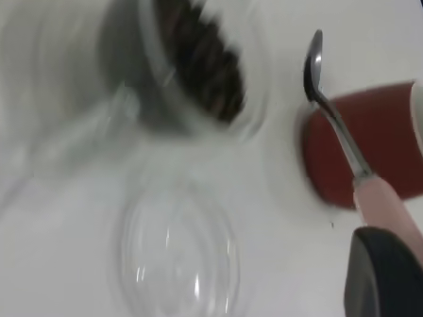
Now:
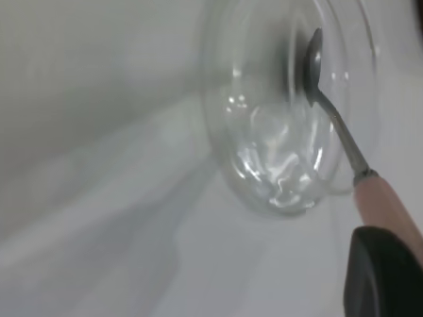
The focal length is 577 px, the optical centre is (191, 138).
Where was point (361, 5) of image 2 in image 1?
[251, 184]
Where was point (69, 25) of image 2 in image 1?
[28, 252]
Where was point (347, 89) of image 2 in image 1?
[247, 246]
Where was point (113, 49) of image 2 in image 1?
[57, 259]
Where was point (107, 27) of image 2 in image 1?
[52, 247]
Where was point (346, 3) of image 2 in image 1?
[237, 186]
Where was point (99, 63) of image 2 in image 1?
[48, 270]
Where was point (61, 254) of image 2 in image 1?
out of view
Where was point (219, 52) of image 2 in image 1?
[132, 244]
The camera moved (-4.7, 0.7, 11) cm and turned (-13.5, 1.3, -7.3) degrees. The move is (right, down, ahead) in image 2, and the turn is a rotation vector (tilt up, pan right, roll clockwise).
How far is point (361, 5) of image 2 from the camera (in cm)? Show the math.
In image 1: (251, 184)
Lens distortion: small
With the camera's turn undone = (251, 184) rotated by (13.5, -1.3, 7.3) degrees = (241, 54)
Parallax in x = 241 - 361 = -120 px
Pixels from centre = 241 - 191 = 50 px
Depth = (focal length * move right - pixels from centre * move ahead) / parallax = (577 * (-4.7) - 50 * 11) / (-120) = (-2711.9 - 550) / (-120) = -3261.9 / (-120) = 27.2 cm
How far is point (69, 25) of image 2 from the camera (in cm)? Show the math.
In image 1: (28, 252)
Lens distortion: small
With the camera's turn undone = (28, 252) rotated by (13.5, -1.3, 7.3) degrees = (12, 93)
Parallax in y = 93 - 25 = 68 px
Pixels from centre = 93 - 138 = -45 px
Depth = (focal length * move down - pixels from centre * move ahead) / parallax = (577 * 0.7 - (-45) * 11) / 68 = (403.9 - (-495)) / 68 = 898.9 / 68 = 13.2 cm
